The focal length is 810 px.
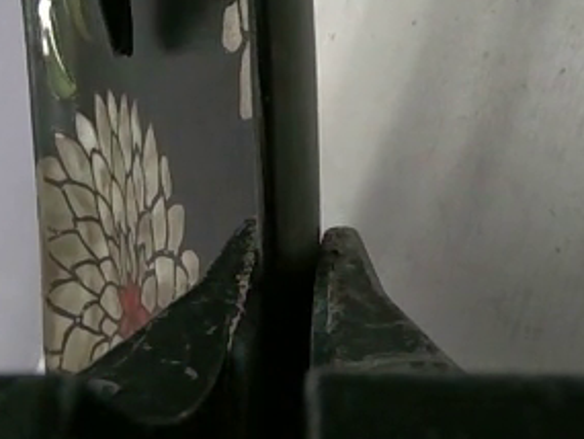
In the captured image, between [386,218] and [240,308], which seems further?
[386,218]

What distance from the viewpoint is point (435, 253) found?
27.6 cm

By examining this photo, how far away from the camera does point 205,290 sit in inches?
4.27

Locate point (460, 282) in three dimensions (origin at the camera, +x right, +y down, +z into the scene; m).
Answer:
(0.055, 0.020, 0.262)

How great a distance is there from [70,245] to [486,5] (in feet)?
0.548

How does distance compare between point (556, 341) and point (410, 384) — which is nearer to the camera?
point (410, 384)

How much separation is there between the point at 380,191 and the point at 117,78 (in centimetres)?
13.3

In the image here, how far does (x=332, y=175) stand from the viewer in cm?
34.7

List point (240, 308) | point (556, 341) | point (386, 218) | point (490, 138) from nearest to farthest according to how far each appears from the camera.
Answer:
1. point (240, 308)
2. point (556, 341)
3. point (490, 138)
4. point (386, 218)

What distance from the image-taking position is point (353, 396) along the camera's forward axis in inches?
1.37

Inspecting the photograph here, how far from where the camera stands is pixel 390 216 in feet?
0.998

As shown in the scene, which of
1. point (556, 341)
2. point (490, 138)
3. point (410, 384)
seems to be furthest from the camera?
point (490, 138)

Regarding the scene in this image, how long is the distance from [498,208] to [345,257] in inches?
5.69

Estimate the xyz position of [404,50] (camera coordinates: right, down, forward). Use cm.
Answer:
(4.6, -6.9, 32.4)

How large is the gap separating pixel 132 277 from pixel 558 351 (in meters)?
0.124

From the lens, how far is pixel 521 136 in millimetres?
254

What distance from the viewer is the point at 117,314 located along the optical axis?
10.17 inches

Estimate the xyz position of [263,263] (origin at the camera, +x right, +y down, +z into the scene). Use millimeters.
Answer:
(-4, 6, 121)

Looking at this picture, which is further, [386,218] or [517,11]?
[386,218]

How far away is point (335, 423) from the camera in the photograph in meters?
0.034

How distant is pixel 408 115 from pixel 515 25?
0.058 metres

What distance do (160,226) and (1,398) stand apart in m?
0.180

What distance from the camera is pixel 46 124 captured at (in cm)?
25.2
